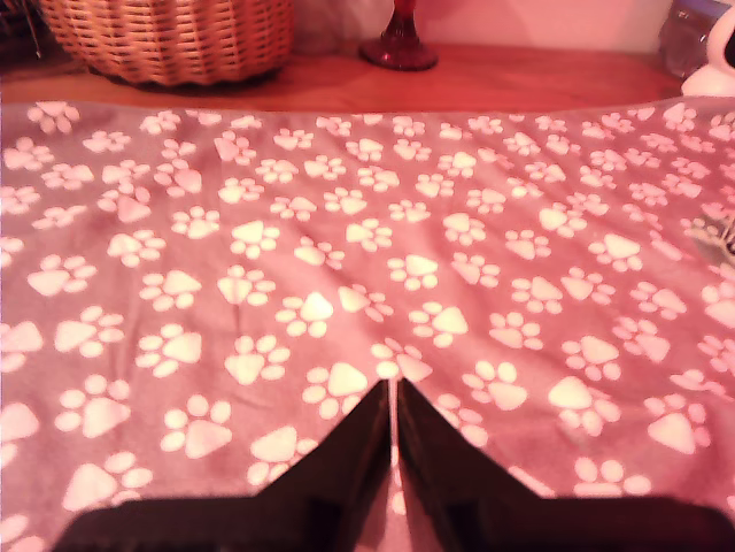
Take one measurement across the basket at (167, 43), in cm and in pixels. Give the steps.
True size: about 20.4 cm
Edges: (59, 42), (292, 42)
Apparent size = 292 - 59 = 233 px
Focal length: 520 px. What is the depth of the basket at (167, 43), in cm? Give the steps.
Distance = focal length * true size / apparent size = 520 * 20.4 / 233 = 45.5 cm
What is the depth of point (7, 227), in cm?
31.9
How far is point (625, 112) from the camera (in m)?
0.538
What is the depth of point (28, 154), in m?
0.375
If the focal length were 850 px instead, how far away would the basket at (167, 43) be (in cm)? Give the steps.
Distance = focal length * true size / apparent size = 850 * 20.4 / 233 = 74.4 cm
